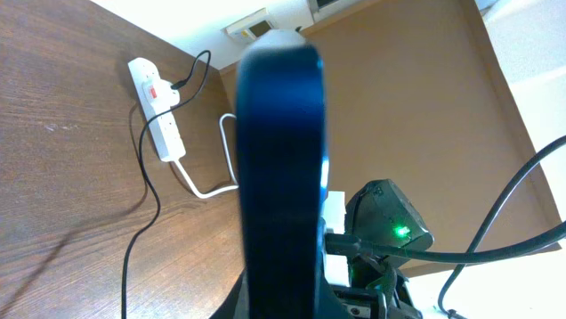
- Does the phone @ (279, 159) appear closer to the camera than the point at (361, 214) in this picture?
- yep
- From where the camera sits, does the point at (201, 190) lie nearer than the point at (333, 257)?
- nope
- How far off is the point at (60, 130) from whoever took this picture?
- 37.8 cm
- What is the depth value of the point at (50, 289)?
- 30.6 cm
